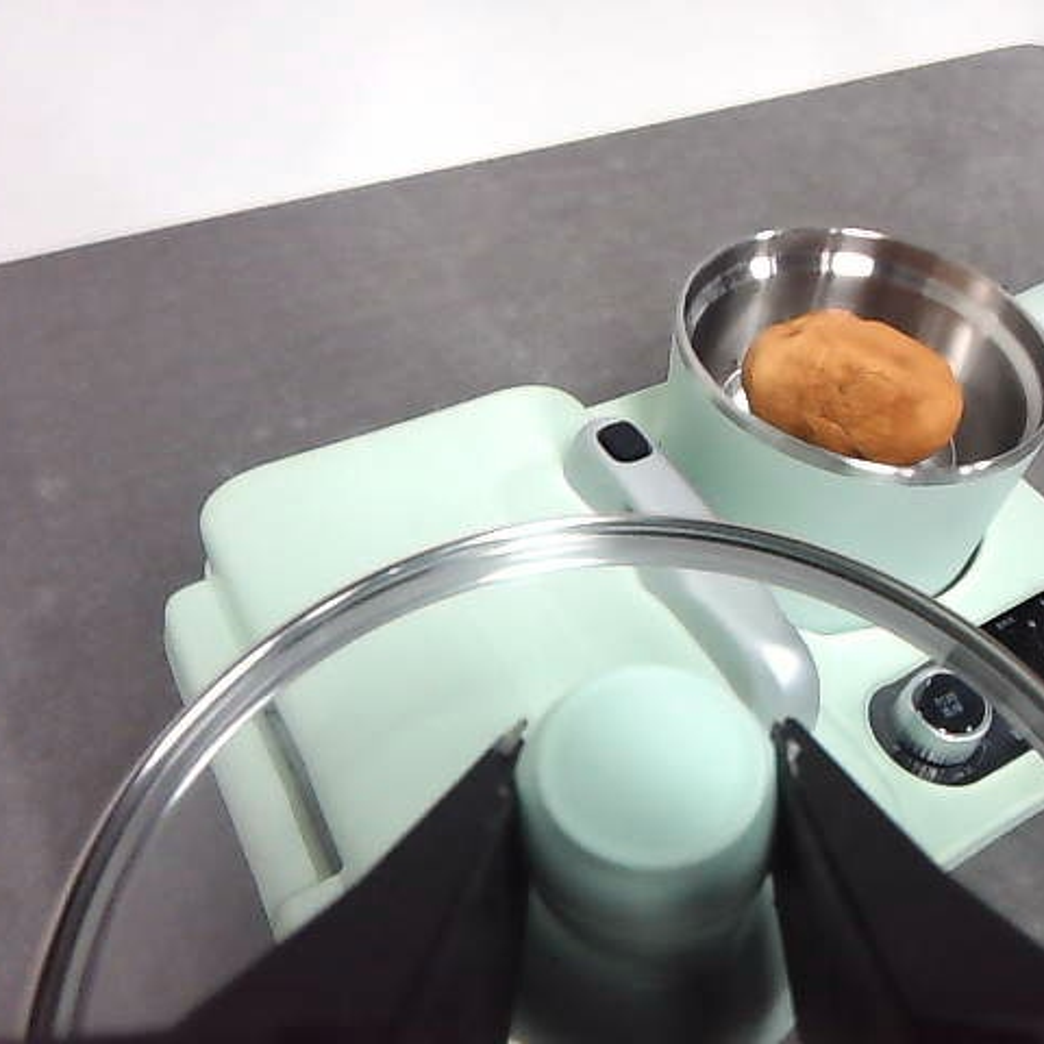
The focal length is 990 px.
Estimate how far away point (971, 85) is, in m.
0.90
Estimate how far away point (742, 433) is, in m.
0.36
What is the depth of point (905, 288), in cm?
45.5
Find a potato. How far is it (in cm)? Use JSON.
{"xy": [851, 386], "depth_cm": 38.8}
